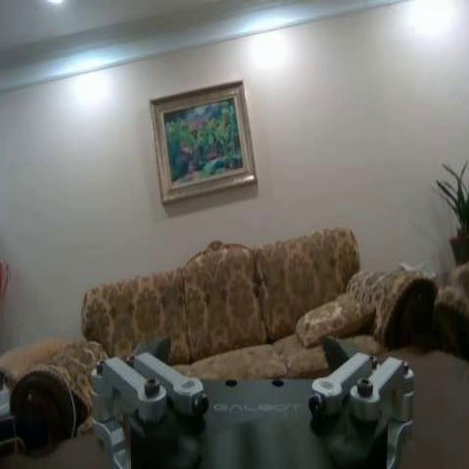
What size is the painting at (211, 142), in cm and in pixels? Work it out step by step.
Physical span ≈ 78.7 cm
Edge pixels: (156, 150), (250, 137)
Span in the image = sqrt((250 - 156)^2 + (150 - 137)^2) = 95 px
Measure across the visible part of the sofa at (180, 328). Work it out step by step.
Physical span ≈ 255.4 cm
Edge pixels: (0, 371), (419, 273)
Span in the image = sqrt((419 - 0)^2 + (371 - 273)^2) = 430 px
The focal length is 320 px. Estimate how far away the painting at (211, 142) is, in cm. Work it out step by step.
Depth = focal length * physical span / span in the image = 320 * 78.7 / 95 = 265.1 cm
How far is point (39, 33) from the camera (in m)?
2.57
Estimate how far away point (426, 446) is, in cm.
66.6
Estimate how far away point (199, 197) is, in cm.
264.4
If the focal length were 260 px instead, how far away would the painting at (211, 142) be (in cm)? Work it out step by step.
Depth = focal length * physical span / span in the image = 260 * 78.7 / 95 = 215.4 cm
